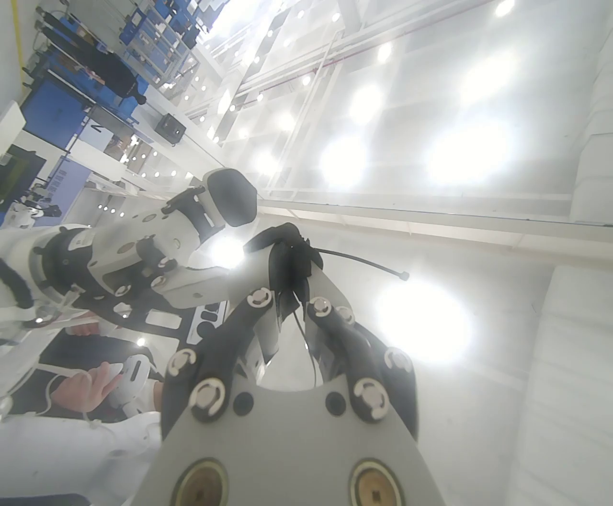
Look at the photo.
Prompt: Is the surface at (504, 94) less than 300 cm away from where the picture was taken? True or false?
Response: false

Prompt: From this vantage point, how far off is the surface at (503, 408)? Answer in cm.
Response: 403 cm

Prompt: Tell me the distance between the camera and the surface at (466, 355). Answer in cm.
Response: 448 cm

Prompt: What's the depth to the surface at (47, 93)? Answer in cm.
Response: 417 cm

Prompt: Using depth, how far is the surface at (466, 355) from the surface at (151, 44)? Answer in cm.
Response: 907 cm

Prompt: Calculate the distance from the surface at (47, 93) to the surface at (504, 280). Answer in cm.
Response: 992 cm

Prompt: Tell me the distance between the camera and the surface at (504, 280). Answer in cm.
Response: 446 cm

